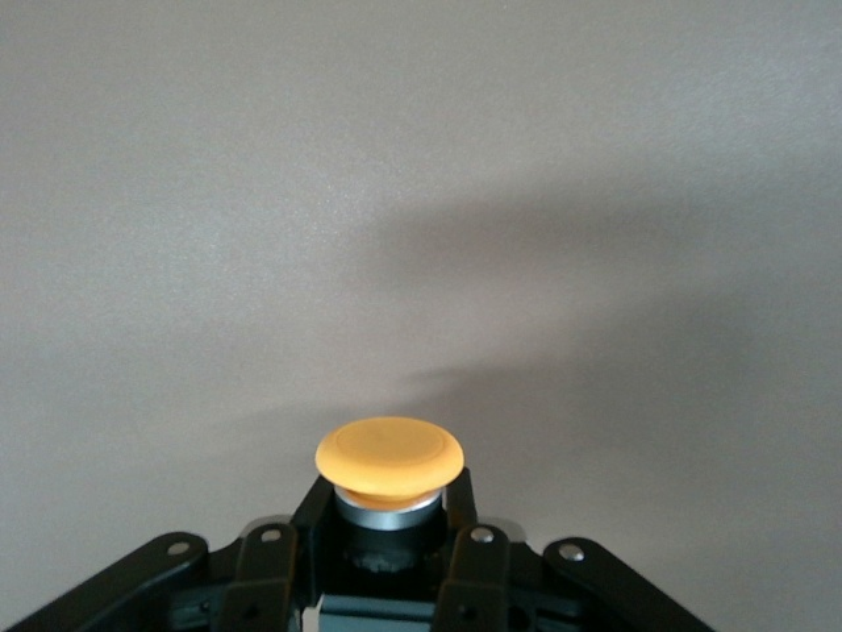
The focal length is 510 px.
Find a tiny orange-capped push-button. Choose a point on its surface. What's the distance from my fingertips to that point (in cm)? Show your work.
Where the fingertips would meet: at (393, 514), depth: about 16.4 cm
Tiny orange-capped push-button: at (387, 464), depth: about 12.2 cm
Forward = object depth - fingertip depth = 12.2 - 16.4 = -4.2 cm
Right of the fingertips: about 0.1 cm
Down from the fingertips: about -2.8 cm
Straight-line distance = sqrt(forward^2 + right^2 + down^2) = sqrt((-4.2)^2 + 0.1^2 + (-2.8)^2) = 5.0 cm
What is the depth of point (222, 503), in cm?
23.1
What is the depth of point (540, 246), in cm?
20.3
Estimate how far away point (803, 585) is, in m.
0.223
